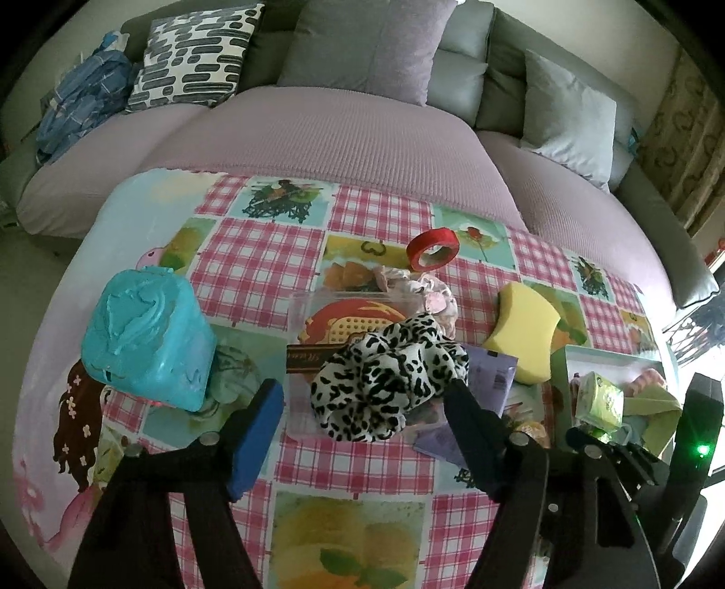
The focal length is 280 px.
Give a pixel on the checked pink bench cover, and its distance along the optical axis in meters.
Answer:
(354, 461), 0.187 meters

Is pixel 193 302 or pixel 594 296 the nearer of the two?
pixel 193 302

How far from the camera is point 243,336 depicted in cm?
22.4

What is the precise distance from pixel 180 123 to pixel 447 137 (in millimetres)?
655

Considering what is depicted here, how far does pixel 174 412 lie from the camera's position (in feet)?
0.586

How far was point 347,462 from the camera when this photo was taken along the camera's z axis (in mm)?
186

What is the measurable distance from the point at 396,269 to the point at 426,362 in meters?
0.139

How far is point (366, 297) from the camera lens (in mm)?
192

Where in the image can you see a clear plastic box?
(316, 312)

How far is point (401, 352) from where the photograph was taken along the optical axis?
0.412ft

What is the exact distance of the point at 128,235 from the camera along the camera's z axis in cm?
24.7

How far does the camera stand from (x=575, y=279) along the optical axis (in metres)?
0.335

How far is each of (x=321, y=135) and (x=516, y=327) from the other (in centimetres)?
43.6

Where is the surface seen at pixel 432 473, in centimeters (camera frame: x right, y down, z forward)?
(5.6, 12.8, 18.9)

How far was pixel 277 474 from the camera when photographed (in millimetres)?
173

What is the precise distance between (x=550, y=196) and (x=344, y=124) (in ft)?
1.532

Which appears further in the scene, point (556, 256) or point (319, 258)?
point (556, 256)

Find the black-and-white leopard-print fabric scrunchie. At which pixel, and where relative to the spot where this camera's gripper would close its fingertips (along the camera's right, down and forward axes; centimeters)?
(389,385), offset (1.3, -0.2, -1.0)

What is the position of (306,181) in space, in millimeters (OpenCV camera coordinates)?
(-72, -172, 336)

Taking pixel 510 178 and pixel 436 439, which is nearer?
pixel 436 439
